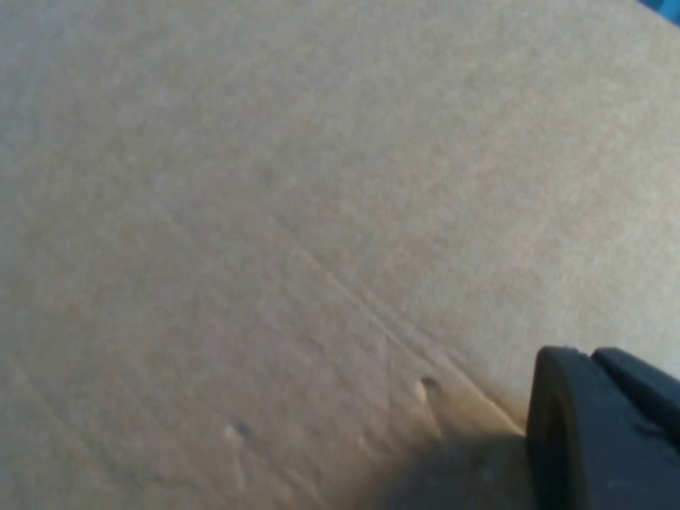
Can you tell how far the point at (105, 279) is from the camera, in mm? Tell me briefly.

132 mm or so.

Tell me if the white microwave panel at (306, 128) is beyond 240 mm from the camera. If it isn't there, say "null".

null

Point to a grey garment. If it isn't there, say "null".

null

